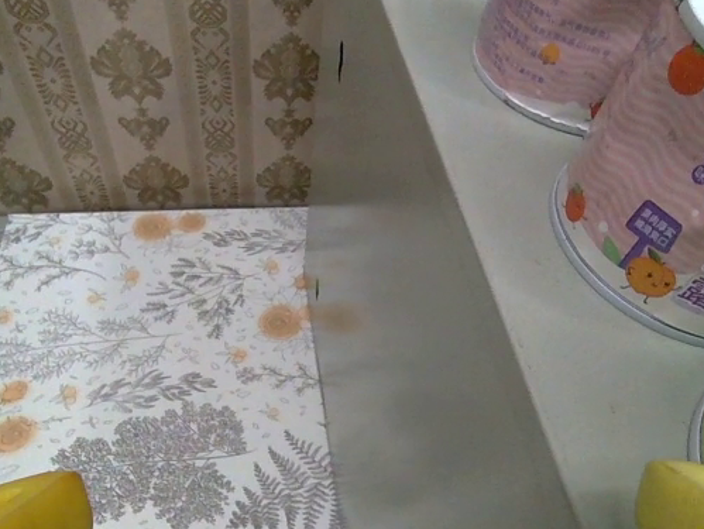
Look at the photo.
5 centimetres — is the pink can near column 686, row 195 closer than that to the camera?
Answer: no
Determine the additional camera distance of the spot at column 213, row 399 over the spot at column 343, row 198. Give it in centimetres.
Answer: 14 centimetres
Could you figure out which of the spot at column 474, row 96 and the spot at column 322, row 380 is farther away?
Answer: the spot at column 322, row 380
